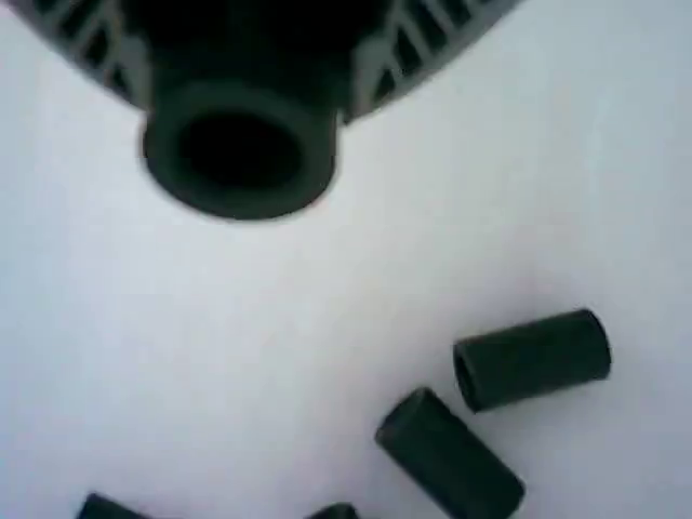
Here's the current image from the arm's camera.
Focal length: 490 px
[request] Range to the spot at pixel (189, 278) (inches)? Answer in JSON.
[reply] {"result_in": 11.4}
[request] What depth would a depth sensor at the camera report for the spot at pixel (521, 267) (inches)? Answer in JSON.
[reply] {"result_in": 10.6}
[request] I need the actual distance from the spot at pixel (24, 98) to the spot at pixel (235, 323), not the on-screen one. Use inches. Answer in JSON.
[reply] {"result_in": 7.6}
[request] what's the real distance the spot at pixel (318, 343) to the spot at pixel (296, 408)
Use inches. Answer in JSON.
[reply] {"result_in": 1.5}
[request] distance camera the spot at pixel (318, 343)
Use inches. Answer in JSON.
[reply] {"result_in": 11.1}
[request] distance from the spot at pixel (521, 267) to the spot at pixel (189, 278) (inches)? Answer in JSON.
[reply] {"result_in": 7.5}
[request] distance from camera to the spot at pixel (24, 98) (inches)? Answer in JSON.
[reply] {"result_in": 12.0}
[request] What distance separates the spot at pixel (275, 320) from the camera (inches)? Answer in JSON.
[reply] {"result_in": 11.2}
